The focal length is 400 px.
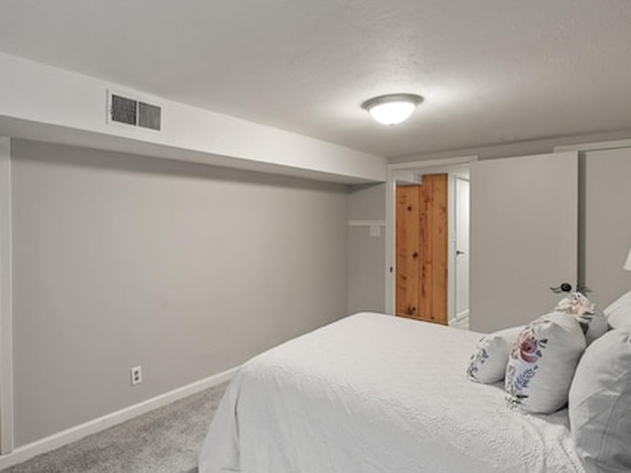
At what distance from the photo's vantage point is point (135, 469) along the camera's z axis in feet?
7.27

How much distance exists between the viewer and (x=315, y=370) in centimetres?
193

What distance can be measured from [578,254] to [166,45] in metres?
3.62

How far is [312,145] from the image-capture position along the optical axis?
3.70 m

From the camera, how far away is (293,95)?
2.47m

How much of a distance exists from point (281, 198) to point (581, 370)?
298 cm

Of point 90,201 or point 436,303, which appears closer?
point 90,201

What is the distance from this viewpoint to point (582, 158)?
3.72 m

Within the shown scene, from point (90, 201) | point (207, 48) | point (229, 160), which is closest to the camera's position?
point (207, 48)

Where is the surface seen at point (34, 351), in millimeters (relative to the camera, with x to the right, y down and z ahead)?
(-1724, 701, 2308)

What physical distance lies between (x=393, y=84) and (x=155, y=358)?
99.3 inches

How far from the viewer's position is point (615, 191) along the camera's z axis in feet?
11.8

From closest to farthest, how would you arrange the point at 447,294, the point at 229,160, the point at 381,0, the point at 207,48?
the point at 381,0
the point at 207,48
the point at 229,160
the point at 447,294

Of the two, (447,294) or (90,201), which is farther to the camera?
(447,294)

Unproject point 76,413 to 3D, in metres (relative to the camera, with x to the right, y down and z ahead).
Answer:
(-1.57, 1.15, 2.51)

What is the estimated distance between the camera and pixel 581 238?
3701mm

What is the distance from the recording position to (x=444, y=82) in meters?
2.32

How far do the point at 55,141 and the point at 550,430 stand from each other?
9.25ft

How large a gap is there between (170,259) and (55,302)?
87cm

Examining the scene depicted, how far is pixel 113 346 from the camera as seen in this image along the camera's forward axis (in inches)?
106

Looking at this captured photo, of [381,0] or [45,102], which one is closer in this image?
[381,0]

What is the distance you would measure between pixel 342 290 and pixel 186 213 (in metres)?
2.46

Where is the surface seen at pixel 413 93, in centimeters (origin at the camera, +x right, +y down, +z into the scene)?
(58, -87, 251)
